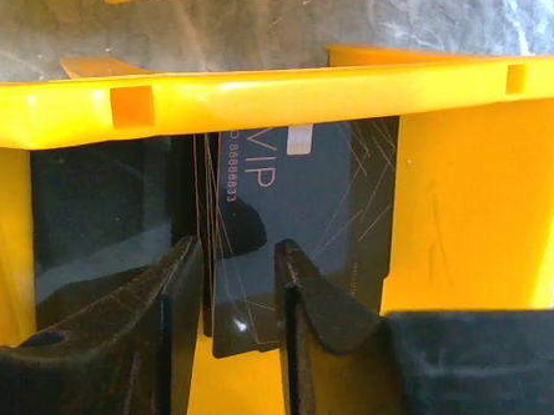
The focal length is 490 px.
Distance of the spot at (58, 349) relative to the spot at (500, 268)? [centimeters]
~13.8cm
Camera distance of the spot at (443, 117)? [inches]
~6.5in
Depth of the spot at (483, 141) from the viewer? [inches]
~6.1in
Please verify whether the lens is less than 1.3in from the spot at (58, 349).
No
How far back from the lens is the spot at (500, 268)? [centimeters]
~16.0cm
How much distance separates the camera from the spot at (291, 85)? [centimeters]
~9.1cm
